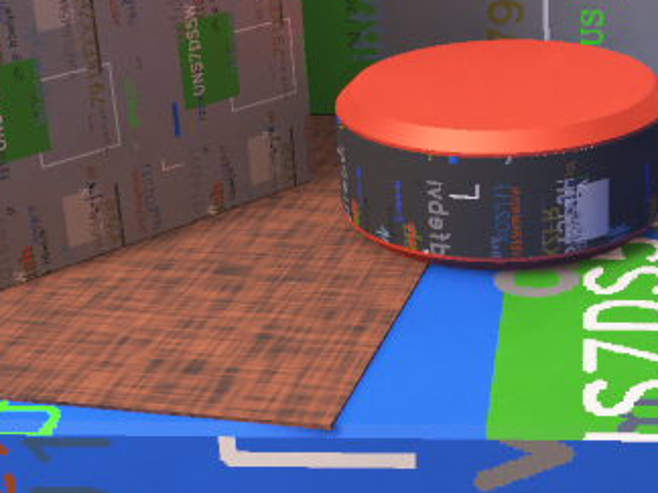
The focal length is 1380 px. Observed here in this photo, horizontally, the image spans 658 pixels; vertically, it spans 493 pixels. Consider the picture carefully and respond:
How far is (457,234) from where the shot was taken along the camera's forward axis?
31.8 cm

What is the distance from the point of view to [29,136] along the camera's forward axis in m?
0.327

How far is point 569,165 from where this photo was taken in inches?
12.18

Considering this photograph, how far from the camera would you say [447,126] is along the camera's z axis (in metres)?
0.314

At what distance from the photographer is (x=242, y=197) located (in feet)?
1.219

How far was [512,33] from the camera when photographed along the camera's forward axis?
41.6 centimetres

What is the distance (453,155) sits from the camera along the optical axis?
0.310 meters

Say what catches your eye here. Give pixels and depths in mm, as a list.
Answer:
- can (504, 153): 307 mm

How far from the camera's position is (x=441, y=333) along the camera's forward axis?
0.981 feet
